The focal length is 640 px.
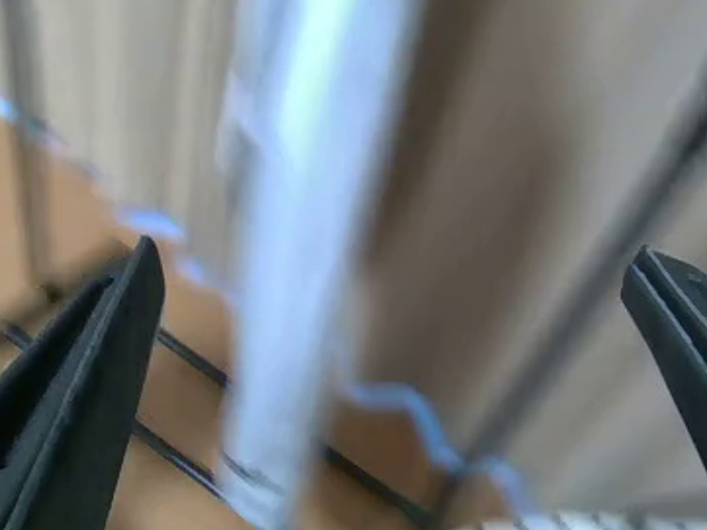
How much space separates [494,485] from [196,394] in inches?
19.71

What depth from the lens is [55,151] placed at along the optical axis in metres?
1.211

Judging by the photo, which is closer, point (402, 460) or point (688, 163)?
point (688, 163)

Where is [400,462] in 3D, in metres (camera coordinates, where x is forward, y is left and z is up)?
(1.032, -0.080, -0.326)

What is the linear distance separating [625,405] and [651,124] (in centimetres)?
42.1

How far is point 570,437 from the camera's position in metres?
0.985

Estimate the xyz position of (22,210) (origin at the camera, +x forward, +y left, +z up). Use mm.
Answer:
(1180, 607, 100)

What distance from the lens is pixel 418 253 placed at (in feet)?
3.056

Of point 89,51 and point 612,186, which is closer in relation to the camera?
point 612,186

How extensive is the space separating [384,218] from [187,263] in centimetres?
42.2

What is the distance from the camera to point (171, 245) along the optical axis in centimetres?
117.1

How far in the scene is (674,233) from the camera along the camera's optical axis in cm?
73.5

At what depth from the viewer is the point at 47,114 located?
1147 millimetres

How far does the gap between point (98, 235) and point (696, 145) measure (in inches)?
38.08

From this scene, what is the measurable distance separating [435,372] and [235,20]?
622 mm

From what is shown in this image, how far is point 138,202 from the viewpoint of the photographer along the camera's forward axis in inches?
44.34

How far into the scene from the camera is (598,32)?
66.6cm

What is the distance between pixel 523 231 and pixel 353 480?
1.452 feet

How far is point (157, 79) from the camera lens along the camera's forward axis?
949mm

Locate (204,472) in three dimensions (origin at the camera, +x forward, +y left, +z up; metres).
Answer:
(0.896, 0.209, -0.297)

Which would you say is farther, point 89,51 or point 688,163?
point 89,51
